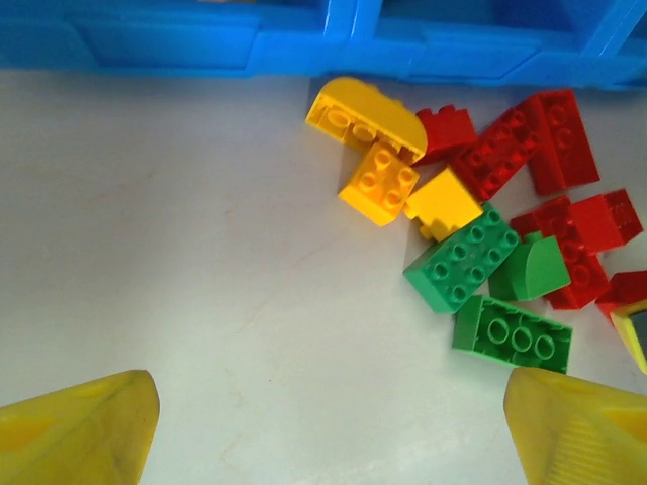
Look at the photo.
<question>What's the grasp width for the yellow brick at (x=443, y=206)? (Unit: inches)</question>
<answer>1.2 inches</answer>
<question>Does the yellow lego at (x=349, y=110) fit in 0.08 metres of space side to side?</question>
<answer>yes</answer>
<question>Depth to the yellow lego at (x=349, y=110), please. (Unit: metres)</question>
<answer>0.202 metres</answer>
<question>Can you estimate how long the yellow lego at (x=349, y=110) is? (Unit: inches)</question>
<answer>2.5 inches</answer>
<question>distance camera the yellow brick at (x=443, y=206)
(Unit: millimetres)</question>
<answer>217 millimetres</answer>
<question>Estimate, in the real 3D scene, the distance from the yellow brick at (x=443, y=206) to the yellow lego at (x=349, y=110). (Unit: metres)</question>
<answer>0.072 metres</answer>
